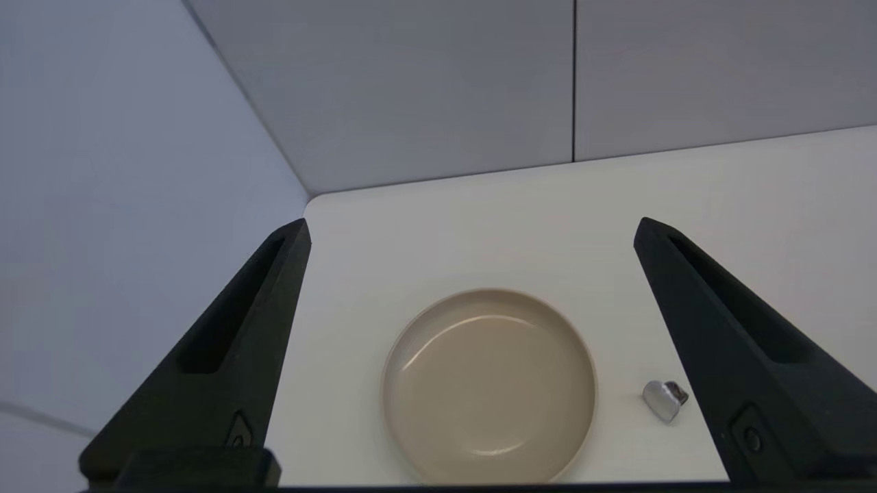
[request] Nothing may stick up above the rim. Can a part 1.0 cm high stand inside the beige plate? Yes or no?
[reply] Yes
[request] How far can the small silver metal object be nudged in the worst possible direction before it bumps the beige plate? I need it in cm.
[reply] Roughly 4.3 cm
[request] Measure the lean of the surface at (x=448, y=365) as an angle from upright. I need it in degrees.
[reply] Roughly 88 degrees
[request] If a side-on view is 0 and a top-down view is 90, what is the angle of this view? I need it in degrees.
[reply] Roughly 49 degrees
